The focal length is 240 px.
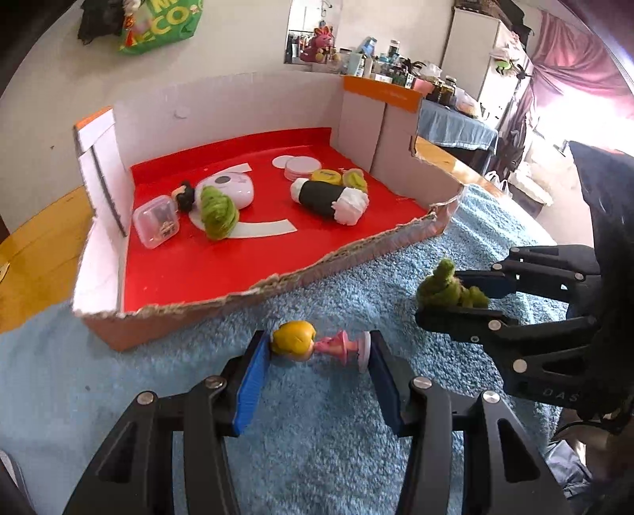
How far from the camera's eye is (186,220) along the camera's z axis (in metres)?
0.180

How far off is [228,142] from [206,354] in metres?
0.232

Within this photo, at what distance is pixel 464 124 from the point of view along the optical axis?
89.2cm

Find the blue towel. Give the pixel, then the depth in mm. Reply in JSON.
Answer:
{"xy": [277, 436], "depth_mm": 96}

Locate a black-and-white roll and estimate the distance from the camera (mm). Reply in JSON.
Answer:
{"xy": [328, 198], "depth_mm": 186}

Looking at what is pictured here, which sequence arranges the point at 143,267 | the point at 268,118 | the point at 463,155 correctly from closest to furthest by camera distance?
the point at 143,267
the point at 268,118
the point at 463,155

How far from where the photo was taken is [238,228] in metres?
0.177

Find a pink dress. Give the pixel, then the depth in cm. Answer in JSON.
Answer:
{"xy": [312, 346], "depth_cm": 11.1}

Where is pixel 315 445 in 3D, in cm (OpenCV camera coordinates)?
(-0.1, 8.2, 9.5)

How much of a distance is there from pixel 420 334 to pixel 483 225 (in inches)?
7.07

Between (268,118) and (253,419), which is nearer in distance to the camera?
(253,419)

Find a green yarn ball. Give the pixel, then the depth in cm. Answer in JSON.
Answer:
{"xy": [217, 212], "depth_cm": 14.8}

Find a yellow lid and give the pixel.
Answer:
[326,176]

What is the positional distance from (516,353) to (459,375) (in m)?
0.052

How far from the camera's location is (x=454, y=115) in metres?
0.830

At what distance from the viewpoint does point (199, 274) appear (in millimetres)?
145

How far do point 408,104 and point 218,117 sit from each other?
0.198 metres

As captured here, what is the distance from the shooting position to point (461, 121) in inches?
34.18

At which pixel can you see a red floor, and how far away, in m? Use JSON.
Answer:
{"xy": [222, 262], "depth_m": 0.153}

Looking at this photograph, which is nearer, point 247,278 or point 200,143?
point 247,278

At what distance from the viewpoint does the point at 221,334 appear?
12.6 centimetres

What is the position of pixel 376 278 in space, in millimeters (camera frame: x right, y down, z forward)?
(41, 3, 165)

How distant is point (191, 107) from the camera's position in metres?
0.185
